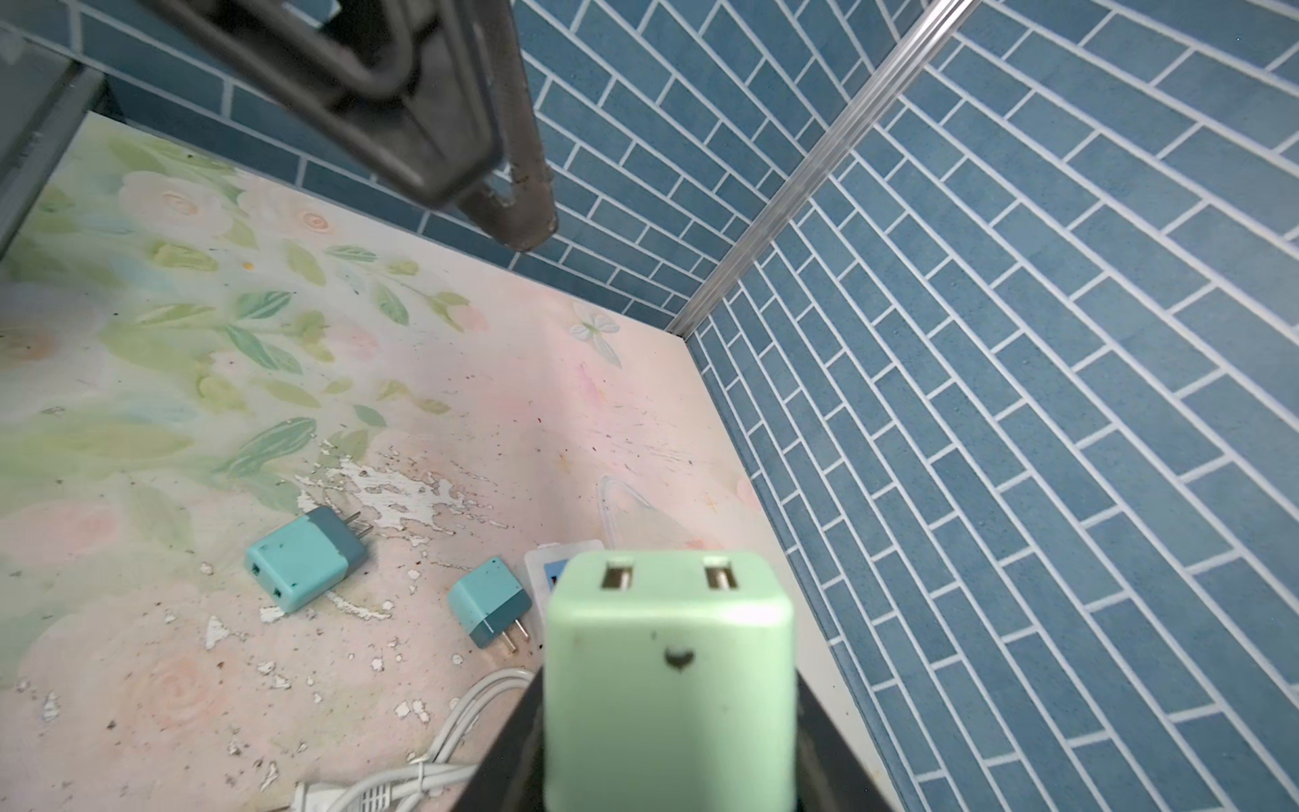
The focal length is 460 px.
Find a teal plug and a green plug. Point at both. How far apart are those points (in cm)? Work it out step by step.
Teal plug: pixel (313, 551), depth: about 27.5 cm
Green plug: pixel (670, 674), depth: about 6.8 cm
Gap in the image plane: about 21.3 cm
Depth gap = 27.5 - 6.8 = 20.7 cm
Straight-line distance = sqrt(gap in the image plane^2 + depth gap^2) = sqrt(21.3^2 + 20.7^2) = 29.7 cm
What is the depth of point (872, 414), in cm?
61.6
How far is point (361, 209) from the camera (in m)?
0.535
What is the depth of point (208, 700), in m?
0.232
